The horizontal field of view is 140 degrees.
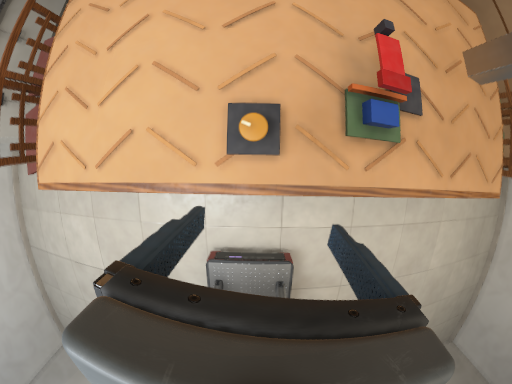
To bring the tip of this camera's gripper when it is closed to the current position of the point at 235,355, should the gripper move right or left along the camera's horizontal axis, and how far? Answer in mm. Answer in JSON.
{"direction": "left", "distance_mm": 17}

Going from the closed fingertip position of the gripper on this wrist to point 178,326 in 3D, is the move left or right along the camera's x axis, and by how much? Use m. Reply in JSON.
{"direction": "left", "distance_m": 0.035}

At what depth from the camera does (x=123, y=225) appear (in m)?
1.358

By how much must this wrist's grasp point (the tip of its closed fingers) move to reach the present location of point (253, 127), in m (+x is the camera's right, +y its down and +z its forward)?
(-0.018, -0.183, 0.259)

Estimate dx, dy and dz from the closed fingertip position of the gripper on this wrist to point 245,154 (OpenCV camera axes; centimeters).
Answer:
(-3.7, -12.6, 29.8)

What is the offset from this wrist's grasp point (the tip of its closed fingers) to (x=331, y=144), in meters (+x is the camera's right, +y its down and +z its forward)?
(0.186, -0.159, 0.309)

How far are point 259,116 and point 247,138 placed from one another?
59mm

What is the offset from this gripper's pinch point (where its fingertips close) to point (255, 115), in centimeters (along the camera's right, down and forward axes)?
(-1.3, -21.1, 25.4)

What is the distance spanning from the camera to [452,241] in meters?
1.392

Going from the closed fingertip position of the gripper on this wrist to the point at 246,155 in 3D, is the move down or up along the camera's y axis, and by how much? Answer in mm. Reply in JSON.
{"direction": "up", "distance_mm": 127}

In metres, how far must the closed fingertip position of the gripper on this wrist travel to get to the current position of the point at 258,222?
1.153

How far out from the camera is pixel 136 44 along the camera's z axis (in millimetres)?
460

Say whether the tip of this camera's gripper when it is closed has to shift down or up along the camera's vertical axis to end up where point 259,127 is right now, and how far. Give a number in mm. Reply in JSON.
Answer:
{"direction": "up", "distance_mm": 183}

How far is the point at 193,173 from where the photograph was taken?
1.731 feet

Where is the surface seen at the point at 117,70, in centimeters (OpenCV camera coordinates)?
(-43.0, -37.8, 47.3)

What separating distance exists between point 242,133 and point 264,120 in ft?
0.193

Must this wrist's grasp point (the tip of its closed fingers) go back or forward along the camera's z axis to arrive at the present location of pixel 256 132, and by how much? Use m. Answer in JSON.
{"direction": "forward", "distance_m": 0.261}

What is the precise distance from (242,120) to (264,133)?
0.058 metres

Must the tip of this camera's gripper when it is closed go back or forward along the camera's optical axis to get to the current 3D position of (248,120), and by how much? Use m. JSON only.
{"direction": "forward", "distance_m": 0.256}

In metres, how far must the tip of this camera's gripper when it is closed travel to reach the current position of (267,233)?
1.180
